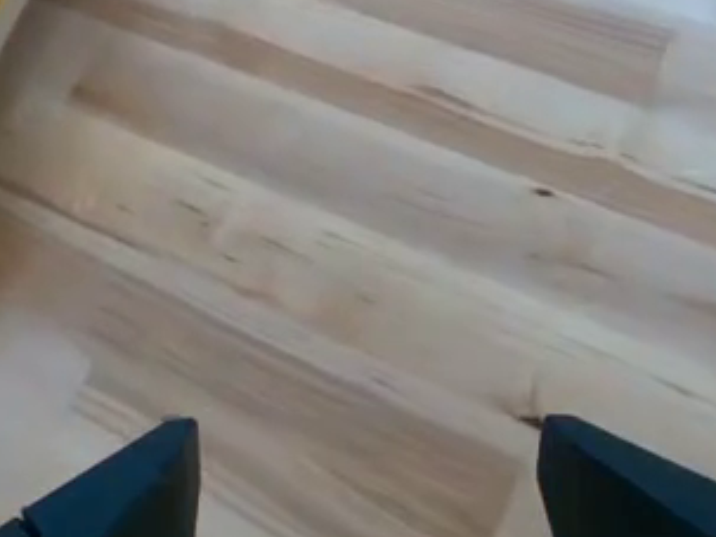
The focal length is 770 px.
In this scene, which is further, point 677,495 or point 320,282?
point 320,282

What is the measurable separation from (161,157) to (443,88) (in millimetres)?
123

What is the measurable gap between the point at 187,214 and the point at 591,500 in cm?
25.8

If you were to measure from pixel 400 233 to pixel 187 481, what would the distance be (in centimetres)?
22.7

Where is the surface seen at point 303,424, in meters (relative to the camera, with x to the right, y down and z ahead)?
(-0.021, 0.060, 0.291)

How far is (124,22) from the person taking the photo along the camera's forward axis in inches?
13.95

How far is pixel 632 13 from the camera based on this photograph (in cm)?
32.8

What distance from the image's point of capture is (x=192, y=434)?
97 millimetres

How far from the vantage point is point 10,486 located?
11.62 inches

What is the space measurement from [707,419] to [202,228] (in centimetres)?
20.8

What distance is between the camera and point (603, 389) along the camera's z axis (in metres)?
0.284

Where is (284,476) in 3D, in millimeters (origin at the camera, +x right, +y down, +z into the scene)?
(-28, 79, 286)

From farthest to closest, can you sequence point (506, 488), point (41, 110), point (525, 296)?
point (41, 110), point (525, 296), point (506, 488)

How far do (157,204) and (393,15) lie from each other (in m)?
0.131

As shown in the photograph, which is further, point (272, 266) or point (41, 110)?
point (41, 110)

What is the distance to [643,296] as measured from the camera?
0.293 meters

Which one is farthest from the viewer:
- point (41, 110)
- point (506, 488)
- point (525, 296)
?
point (41, 110)

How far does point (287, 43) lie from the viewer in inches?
13.44

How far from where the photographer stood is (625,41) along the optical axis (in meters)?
0.325

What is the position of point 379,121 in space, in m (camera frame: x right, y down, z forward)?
(0.008, -0.061, 0.325)

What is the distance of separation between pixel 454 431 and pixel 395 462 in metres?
0.025

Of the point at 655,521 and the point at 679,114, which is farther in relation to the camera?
the point at 679,114

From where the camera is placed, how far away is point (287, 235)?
0.315 metres
